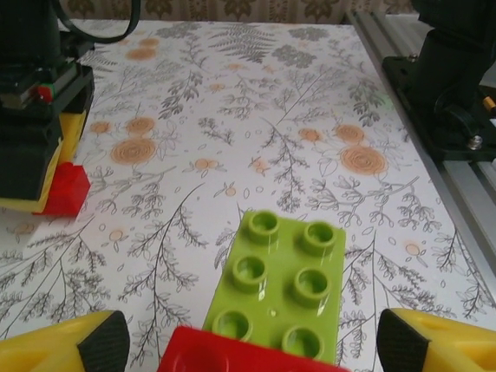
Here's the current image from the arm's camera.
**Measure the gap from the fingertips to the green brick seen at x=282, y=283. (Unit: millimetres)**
17 mm

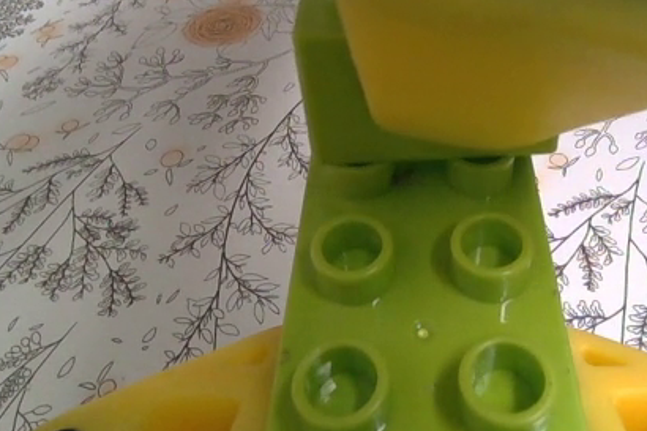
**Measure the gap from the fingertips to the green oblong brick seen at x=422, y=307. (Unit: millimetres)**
29 mm

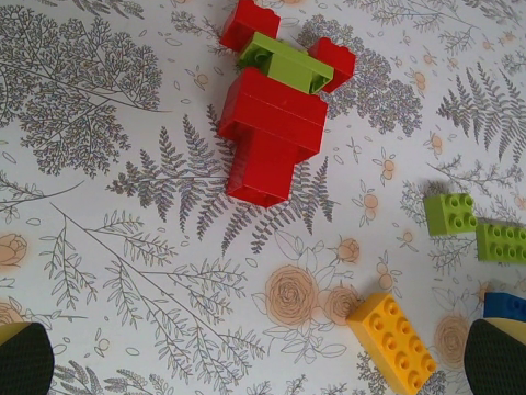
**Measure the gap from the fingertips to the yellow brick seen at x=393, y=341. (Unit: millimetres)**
227 mm

